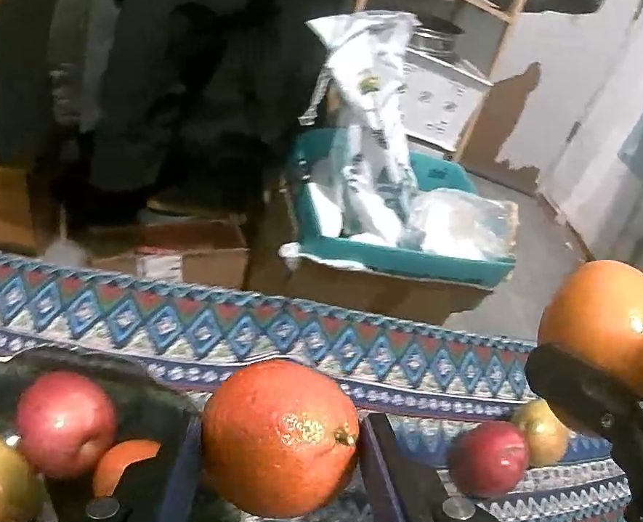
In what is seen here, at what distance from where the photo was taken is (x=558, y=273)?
1.538m

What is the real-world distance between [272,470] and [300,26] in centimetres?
56.7

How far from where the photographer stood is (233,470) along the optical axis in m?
0.100

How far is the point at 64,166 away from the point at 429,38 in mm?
775

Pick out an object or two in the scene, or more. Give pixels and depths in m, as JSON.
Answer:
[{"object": "red apple", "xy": [489, 459], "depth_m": 0.331}, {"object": "yellow-green apple", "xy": [546, 440], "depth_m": 0.363}, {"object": "teal bin", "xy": [397, 257], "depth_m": 0.602}, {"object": "large orange", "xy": [607, 327], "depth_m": 0.126}]

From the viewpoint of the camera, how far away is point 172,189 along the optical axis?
34.20 inches

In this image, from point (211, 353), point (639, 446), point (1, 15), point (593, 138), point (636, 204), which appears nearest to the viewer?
point (639, 446)

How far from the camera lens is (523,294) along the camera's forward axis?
1341mm

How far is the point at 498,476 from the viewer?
0.325 meters

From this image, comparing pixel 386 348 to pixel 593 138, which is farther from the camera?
pixel 593 138

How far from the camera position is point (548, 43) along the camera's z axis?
1.463 m

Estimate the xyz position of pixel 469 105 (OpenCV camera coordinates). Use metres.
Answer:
(0.289, -0.303, 0.796)

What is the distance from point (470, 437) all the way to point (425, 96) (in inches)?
24.82

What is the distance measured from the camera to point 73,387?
0.804 ft

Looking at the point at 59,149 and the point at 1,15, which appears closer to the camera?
the point at 1,15

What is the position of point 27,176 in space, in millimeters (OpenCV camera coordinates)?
(-511, -164, 656)

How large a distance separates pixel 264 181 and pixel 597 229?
5.224ft

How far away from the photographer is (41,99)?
489 millimetres
